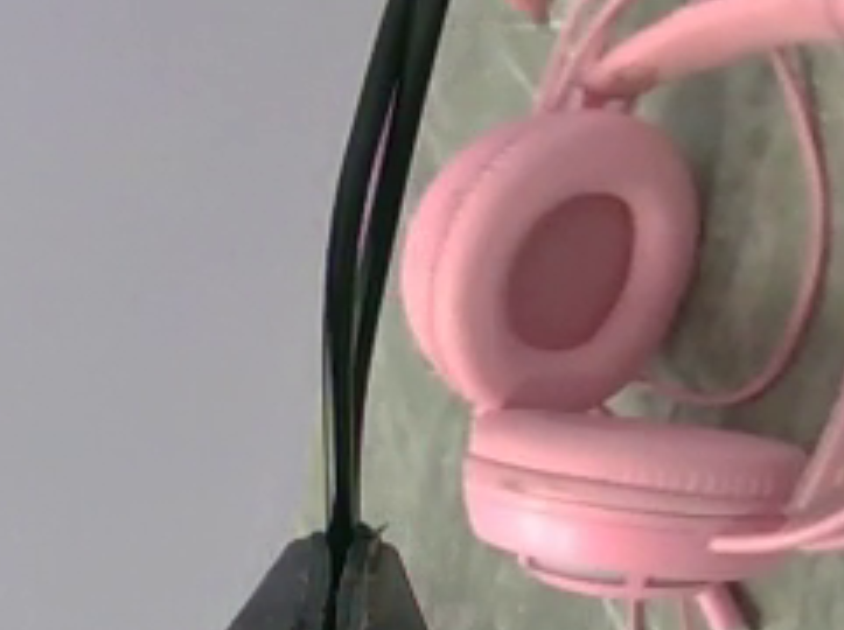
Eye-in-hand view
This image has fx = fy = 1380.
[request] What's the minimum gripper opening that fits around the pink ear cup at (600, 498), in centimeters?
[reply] Roughly 4.5 cm.
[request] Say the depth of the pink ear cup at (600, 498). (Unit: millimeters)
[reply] Roughly 383 mm.
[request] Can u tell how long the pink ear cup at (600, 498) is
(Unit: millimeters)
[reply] Best guess, 94 mm.
